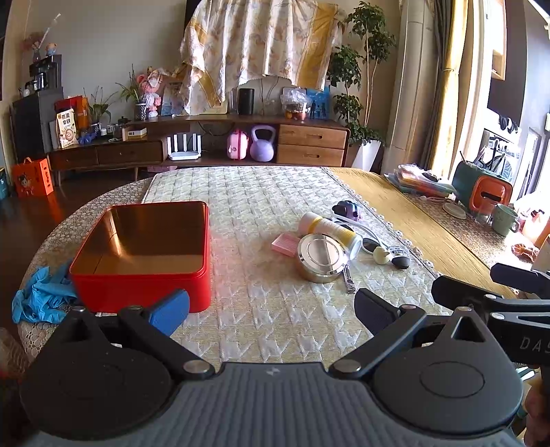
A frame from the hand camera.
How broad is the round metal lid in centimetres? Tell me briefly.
Maybe 7.3 cm.
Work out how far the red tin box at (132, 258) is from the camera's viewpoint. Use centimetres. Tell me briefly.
Estimated at 36.3 cm.
